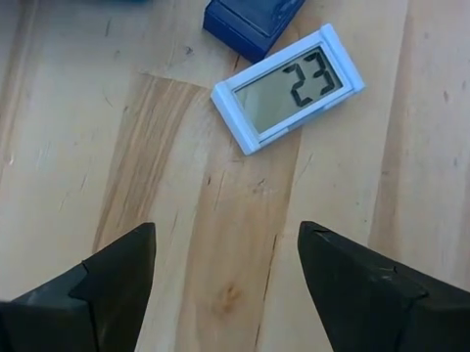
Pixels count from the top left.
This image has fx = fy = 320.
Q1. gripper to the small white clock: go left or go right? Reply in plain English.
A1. Right, judging by the image.

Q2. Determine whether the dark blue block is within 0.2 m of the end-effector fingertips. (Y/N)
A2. Y.

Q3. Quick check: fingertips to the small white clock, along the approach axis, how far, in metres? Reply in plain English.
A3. About 0.054 m.

